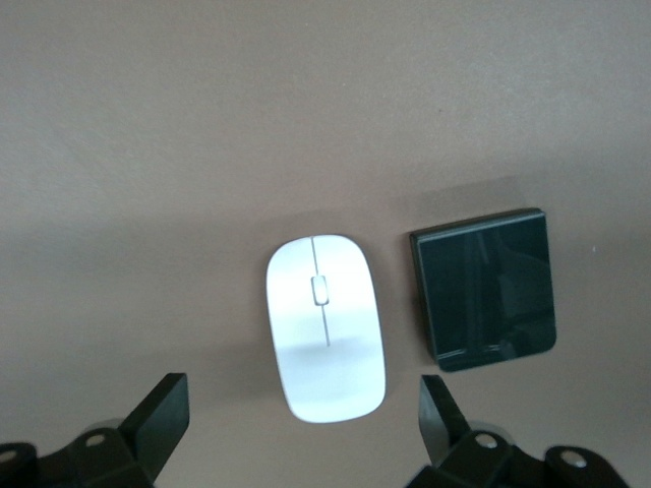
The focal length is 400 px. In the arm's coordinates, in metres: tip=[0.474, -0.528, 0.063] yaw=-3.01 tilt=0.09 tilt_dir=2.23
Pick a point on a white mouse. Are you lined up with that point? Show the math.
White mouse: pixel (323, 325)
Spot straight below the gripper: (305, 352)
Gap right in the picture ≈ 0.010 m
Gap up in the picture ≈ 0.015 m
Picture right, in the arm's axes = (cos(yaw), sin(yaw)) = (cos(-3.01), sin(-3.01)) = (-0.991, -0.131)
Picture up, in the arm's axes = (-sin(yaw), cos(yaw)) = (0.131, -0.991)
Move = gap right × picture right + gap up × picture up = 0.010 × (-0.991, -0.131) + 0.015 × (0.131, -0.991) = (-0.008, -0.016) m
Goal = tip + move = (0.474, -0.528) + (-0.008, -0.016) = (0.466, -0.544) m
Length of the move = √((-0.008)² + (-0.016)²) = 0.018 m
Lined up (within 0.02 m)? 0.018 < 0.02, so yes
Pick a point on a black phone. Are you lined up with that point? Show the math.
Black phone: pixel (485, 290)
Spot straight below the gripper: (305, 352)
Gap right in the picture ≈ 0.100 m
Gap up in the picture ≈ 0.027 m
Picture right, in the arm's axes = (cos(yaw), sin(yaw)) = (cos(-3.01), sin(-3.01)) = (-0.991, -0.131)
Picture up, in the arm's axes = (-sin(yaw), cos(yaw)) = (0.131, -0.991)
Move = gap right × picture right + gap up × picture up = 0.100 × (-0.991, -0.131) + 0.027 × (0.131, -0.991) = (-0.096, -0.040) m
Goal = tip + move = (0.474, -0.528) + (-0.096, -0.040) = (0.378, -0.568) m
Length of the move = √((-0.096)² + (-0.040)²) = 0.104 m
Lined up (within 0.02 m)? 0.104 ≥ 0.02, so no
